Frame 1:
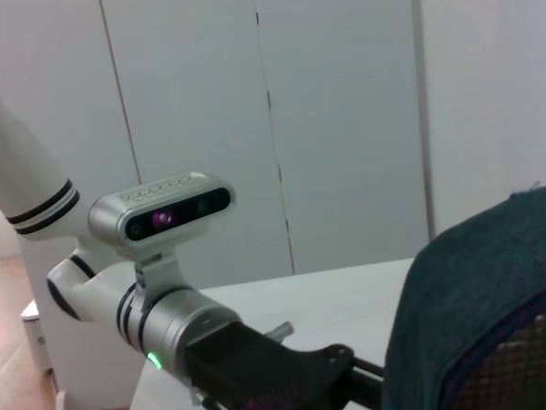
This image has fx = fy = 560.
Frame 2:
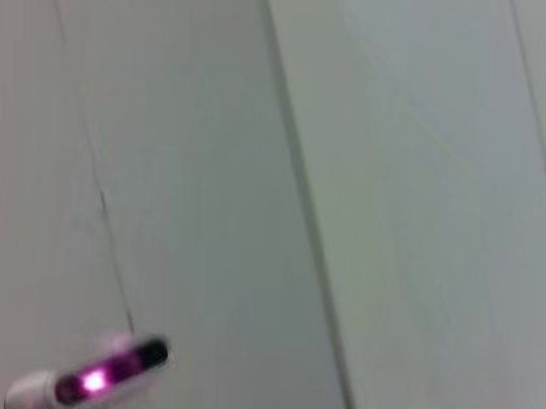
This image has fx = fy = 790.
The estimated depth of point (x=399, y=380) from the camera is 107 centimeters.
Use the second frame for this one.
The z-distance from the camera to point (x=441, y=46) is 79 centimeters.
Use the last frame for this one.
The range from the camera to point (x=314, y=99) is 117 centimeters.
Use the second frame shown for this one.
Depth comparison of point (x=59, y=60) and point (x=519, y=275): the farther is point (x=59, y=60).
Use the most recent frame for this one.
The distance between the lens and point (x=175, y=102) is 132 centimeters.
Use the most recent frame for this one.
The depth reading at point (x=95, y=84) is 131 centimeters.
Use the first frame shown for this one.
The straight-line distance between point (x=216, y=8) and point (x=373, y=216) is 56 centimeters.
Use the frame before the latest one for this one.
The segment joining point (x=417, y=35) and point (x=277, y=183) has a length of 42 centimeters.
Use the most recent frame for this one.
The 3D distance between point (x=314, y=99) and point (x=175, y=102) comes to 27 centimeters.
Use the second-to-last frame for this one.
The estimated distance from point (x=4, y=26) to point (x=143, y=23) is 31 centimeters.
